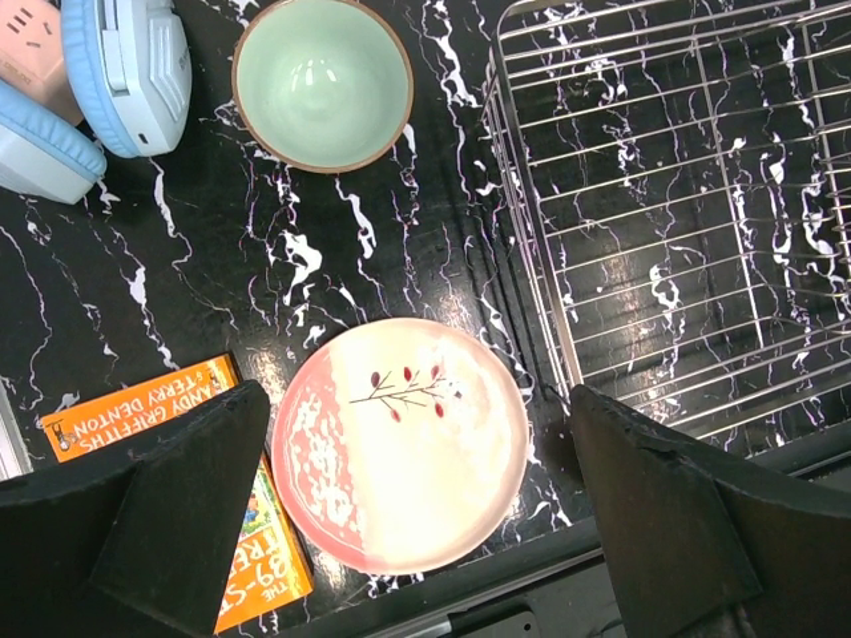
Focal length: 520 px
(1) To get the orange book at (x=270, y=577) out of the picture by the longest sideways route, do I slide it right or left? Answer in JSON.
Solution: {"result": "right"}
(2) For the orange book to be deleted by the crop, which half of the frame should be trimmed off, left or right? Answer in JSON.
Solution: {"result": "left"}
